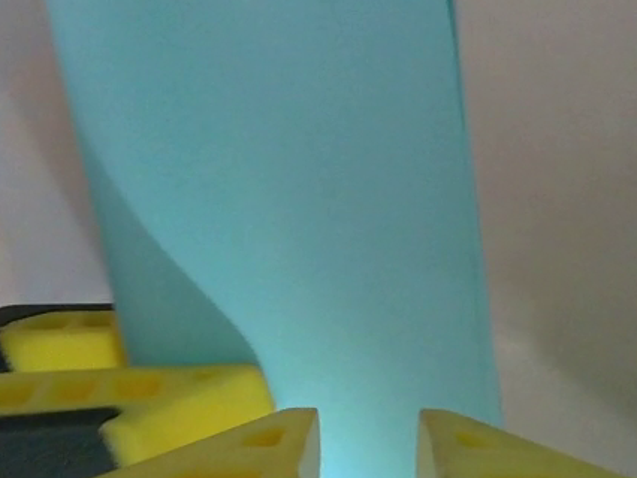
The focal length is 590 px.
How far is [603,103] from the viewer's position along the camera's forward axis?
77mm

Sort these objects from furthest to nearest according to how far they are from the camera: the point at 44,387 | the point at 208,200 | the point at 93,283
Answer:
the point at 93,283 > the point at 208,200 > the point at 44,387

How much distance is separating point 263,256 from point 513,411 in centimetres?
6.7

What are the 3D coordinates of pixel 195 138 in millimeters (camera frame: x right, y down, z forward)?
(-30, -25, 145)

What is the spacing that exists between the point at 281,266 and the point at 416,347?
0.127 ft

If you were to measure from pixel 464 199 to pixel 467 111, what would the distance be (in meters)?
0.015

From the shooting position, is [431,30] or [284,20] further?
[284,20]

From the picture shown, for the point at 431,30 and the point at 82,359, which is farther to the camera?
the point at 82,359

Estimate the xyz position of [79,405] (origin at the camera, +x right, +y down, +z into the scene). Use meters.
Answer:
(-0.045, 0.032, 0.115)

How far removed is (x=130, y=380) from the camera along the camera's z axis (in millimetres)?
127

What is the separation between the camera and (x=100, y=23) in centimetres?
15.7

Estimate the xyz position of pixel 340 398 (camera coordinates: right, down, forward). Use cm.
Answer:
(0.5, 3.8, 13.9)

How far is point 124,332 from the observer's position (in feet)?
0.524

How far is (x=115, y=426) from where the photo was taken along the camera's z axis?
10.9 centimetres

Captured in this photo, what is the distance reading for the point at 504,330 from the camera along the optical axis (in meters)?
0.101

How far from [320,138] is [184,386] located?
59 millimetres

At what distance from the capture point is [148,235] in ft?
0.544

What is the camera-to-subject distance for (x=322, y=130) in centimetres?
11.6

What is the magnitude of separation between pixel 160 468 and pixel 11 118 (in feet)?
0.637

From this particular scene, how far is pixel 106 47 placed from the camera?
15.9 centimetres

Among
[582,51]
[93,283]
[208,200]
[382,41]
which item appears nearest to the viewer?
[582,51]

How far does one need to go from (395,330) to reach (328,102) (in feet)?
0.156

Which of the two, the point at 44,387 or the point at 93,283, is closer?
the point at 44,387
